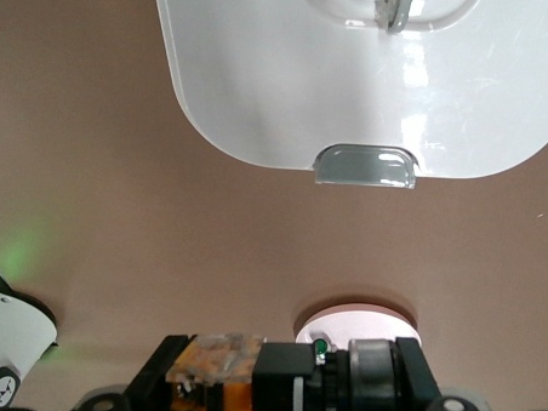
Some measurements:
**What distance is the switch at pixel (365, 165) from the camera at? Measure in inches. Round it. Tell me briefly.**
The distance from the camera to the switch at pixel (365, 165) is 11 in.

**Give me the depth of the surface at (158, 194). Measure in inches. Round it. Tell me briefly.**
The camera is separated from the surface at (158, 194) by 21 in.

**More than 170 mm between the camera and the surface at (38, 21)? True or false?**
true

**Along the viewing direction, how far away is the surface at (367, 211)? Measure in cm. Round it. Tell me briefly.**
In camera coordinates, the surface at (367, 211) has a depth of 52 cm.

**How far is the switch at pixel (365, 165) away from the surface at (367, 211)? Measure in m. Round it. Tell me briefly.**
The switch at pixel (365, 165) and the surface at (367, 211) sit about 0.24 m from each other.

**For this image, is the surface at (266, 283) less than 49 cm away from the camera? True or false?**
false

